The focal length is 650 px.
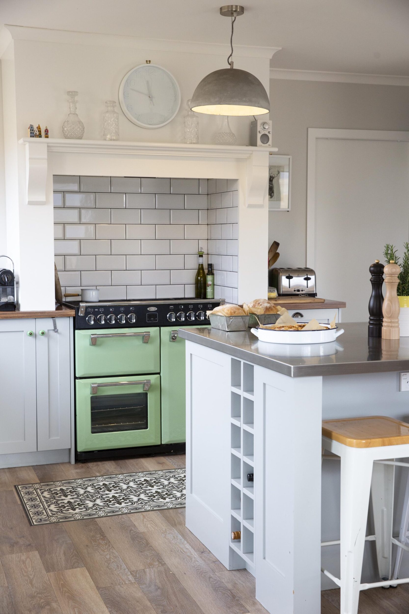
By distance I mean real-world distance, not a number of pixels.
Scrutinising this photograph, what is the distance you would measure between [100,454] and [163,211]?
5.68ft

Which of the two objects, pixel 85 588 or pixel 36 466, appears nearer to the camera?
pixel 85 588

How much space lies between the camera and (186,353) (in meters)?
3.04

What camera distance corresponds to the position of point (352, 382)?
96.2 inches

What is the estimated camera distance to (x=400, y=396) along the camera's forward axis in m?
2.54

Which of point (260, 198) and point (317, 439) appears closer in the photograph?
point (317, 439)

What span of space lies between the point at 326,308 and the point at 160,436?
1441 millimetres

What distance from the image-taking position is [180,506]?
132 inches

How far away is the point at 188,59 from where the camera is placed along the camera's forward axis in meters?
4.06

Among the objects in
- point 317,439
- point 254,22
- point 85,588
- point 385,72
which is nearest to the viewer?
point 317,439

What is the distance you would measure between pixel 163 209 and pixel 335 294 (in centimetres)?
155

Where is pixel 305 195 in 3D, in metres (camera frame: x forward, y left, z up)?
(5.01, -0.78, 0.86)

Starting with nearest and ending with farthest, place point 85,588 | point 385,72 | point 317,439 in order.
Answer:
point 317,439 → point 85,588 → point 385,72

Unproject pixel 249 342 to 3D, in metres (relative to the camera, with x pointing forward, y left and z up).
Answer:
(2.56, -0.18, -0.14)

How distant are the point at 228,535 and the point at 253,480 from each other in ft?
0.92

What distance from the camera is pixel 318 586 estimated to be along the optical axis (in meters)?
2.16

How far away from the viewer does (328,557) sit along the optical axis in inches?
98.2

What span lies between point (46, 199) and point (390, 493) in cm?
256

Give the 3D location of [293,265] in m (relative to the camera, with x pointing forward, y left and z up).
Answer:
(5.02, -0.69, 0.33)

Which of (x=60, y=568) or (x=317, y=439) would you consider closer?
(x=317, y=439)

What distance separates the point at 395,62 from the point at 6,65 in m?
2.67

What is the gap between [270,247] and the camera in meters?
4.86

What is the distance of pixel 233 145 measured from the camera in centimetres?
412
